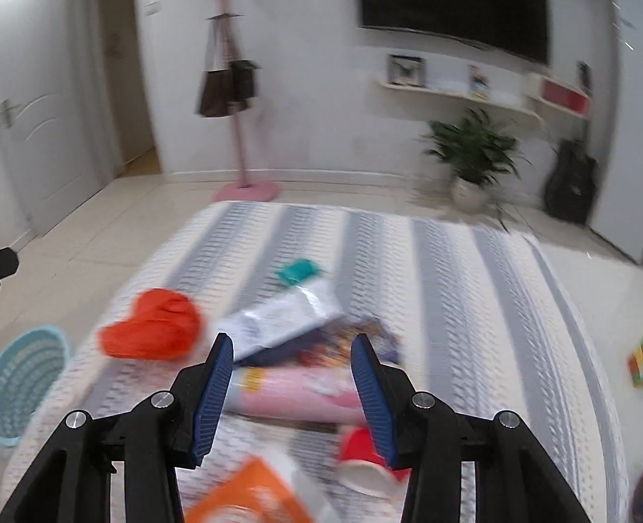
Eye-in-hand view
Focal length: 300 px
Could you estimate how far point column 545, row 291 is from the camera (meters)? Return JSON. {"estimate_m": 0.41}
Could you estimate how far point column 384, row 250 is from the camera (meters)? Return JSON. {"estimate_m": 0.50}
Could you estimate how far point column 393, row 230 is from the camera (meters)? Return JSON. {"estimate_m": 0.54}
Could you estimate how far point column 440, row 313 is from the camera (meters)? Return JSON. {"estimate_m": 0.38}
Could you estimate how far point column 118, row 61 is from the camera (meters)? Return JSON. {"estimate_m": 2.01}
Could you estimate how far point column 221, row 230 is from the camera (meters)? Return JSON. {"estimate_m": 0.54}
